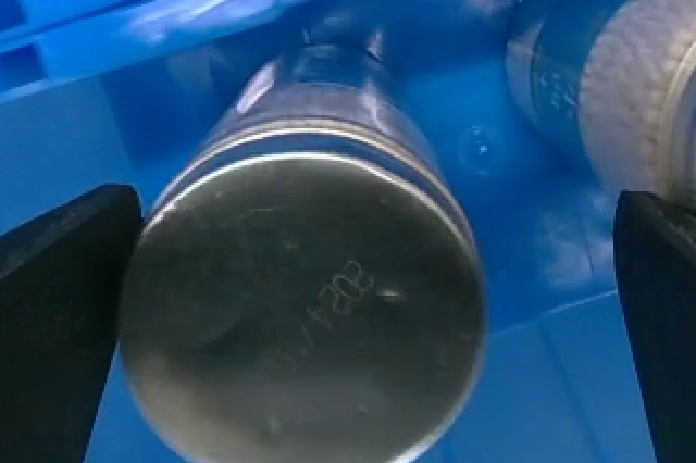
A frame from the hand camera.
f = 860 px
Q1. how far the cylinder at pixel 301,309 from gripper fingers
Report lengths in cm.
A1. 3.4

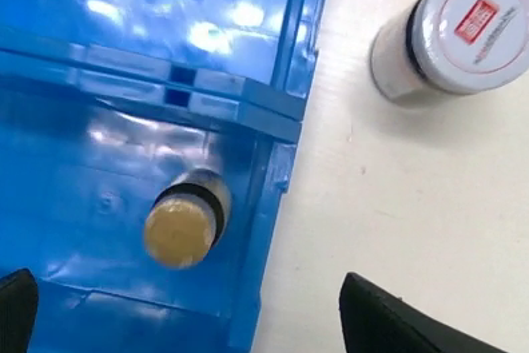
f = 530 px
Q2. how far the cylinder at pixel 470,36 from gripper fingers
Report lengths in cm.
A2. 20.1

